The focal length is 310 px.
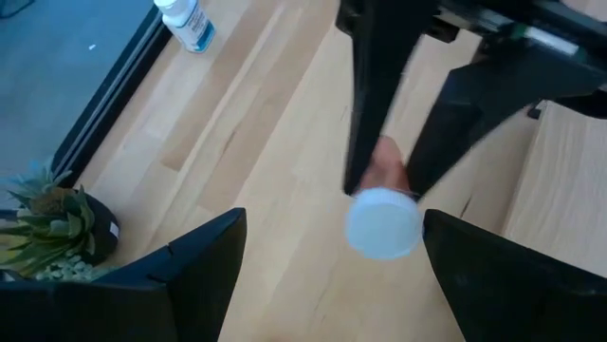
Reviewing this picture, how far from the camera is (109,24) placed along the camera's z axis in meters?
1.884

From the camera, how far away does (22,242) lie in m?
0.297

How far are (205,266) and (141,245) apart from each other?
1.190 feet

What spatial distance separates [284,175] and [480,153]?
0.220 m

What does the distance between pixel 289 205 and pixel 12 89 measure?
240.3cm

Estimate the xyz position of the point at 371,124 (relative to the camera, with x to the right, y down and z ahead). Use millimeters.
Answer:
(26, -19, 121)

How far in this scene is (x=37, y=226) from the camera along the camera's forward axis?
11.76 inches

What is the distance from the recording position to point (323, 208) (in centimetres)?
34.9

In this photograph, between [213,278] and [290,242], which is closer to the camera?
[213,278]

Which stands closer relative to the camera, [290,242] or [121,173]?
[290,242]

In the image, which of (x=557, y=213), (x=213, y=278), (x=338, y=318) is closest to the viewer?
(x=213, y=278)

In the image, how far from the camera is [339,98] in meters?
0.389

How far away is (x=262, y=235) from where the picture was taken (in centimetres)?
35.4

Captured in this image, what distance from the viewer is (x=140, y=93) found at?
46.4cm

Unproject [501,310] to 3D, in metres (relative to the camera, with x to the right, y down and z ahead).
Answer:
(0.044, 0.031, 0.069)

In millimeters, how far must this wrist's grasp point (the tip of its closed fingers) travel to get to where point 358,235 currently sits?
10

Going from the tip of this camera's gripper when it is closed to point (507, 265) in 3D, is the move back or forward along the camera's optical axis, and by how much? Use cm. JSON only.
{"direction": "back", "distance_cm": 4.3}

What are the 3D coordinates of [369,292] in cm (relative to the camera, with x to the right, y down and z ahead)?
(6.4, 12.0, 31.2)

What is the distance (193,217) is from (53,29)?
2.398 meters

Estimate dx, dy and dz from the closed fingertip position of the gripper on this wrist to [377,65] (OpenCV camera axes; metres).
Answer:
(0.016, -0.059, 0.003)

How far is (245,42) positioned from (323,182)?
9.86 inches

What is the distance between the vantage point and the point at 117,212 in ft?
1.333

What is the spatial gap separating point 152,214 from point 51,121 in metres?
1.859

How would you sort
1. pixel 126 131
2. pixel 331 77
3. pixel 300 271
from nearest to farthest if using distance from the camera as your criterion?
pixel 300 271
pixel 331 77
pixel 126 131

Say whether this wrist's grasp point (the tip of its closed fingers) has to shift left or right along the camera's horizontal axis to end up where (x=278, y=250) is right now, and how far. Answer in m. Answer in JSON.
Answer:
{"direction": "left", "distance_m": 0.041}

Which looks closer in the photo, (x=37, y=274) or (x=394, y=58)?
(x=394, y=58)

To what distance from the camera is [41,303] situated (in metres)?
0.035
